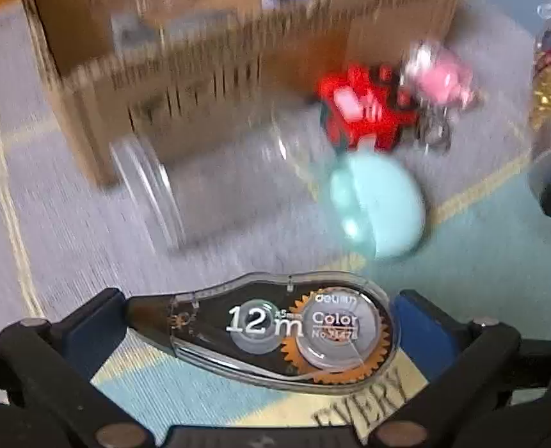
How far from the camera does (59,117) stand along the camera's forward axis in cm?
18.4

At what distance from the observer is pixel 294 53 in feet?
0.744

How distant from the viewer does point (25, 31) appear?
293mm

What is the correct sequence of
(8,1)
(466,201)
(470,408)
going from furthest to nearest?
(8,1) → (466,201) → (470,408)

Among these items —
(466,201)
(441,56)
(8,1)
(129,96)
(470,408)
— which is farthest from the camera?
(8,1)

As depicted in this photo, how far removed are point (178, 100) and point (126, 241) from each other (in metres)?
0.072

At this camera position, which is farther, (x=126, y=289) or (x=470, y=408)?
(x=126, y=289)

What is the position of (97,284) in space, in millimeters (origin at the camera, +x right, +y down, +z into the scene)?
(-82, 29, 210)

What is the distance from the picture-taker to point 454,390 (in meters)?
0.072

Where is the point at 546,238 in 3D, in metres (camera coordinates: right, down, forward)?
(0.153, 0.011, 0.239)

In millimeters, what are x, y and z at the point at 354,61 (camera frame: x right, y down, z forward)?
(46, -92, 258)

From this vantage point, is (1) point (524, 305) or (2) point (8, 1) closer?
(1) point (524, 305)

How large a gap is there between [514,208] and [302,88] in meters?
0.139

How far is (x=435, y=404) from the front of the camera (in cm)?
6.8

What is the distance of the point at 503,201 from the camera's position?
0.820 ft

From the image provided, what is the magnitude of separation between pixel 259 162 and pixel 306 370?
0.136 m

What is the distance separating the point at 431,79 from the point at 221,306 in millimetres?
202

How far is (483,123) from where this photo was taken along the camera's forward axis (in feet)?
0.919

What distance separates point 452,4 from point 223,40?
0.163 metres

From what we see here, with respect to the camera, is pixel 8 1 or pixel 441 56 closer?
pixel 441 56

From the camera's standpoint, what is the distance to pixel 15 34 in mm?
291

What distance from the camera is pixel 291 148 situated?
0.843ft

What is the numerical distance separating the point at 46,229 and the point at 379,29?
0.683 ft
